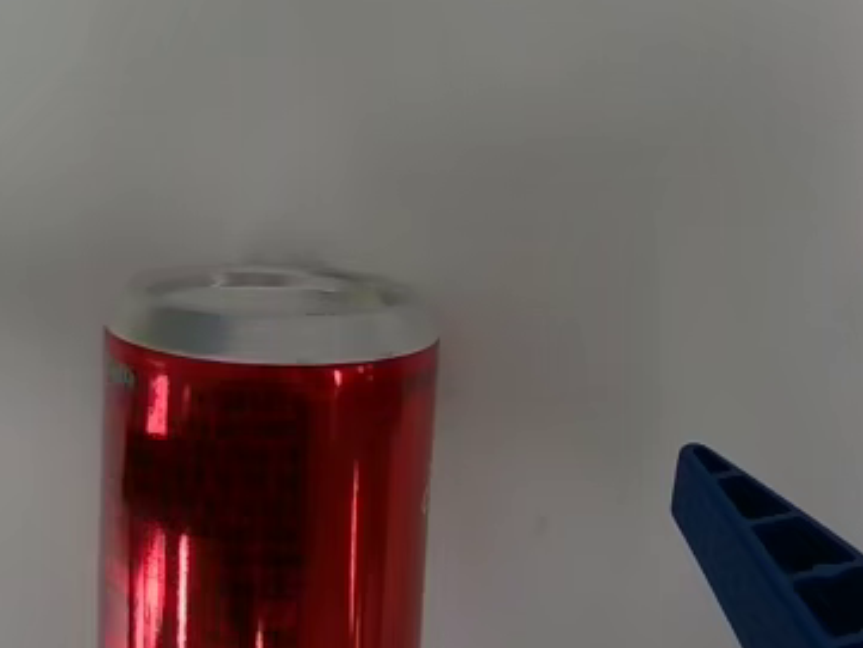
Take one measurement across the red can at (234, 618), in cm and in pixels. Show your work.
Real span ≈ 4.9 cm
Opposite edges: (100, 614), (420, 624)
Span in the image = √((420 - 100)² + (624 - 614)²) = 320 px
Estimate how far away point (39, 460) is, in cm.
18.3
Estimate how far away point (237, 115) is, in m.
0.172
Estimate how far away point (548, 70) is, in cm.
16.6
